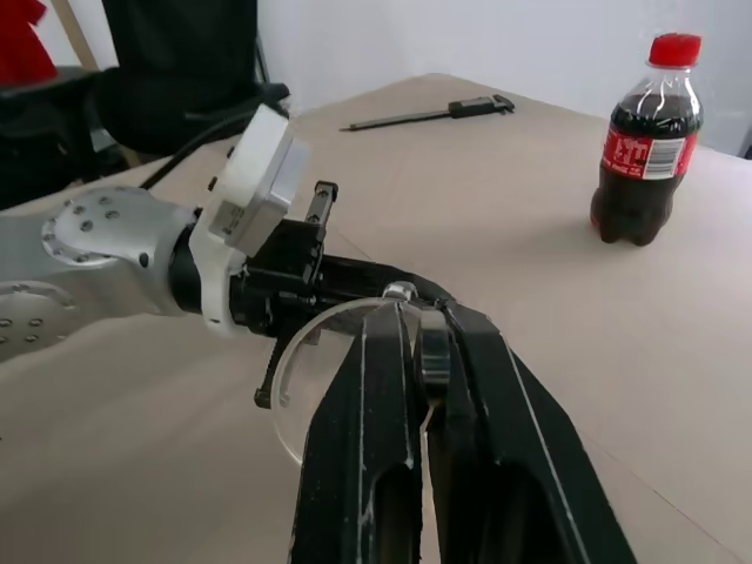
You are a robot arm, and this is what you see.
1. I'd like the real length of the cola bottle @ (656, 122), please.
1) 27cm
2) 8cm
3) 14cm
3
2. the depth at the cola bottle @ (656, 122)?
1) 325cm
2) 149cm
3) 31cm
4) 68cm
3
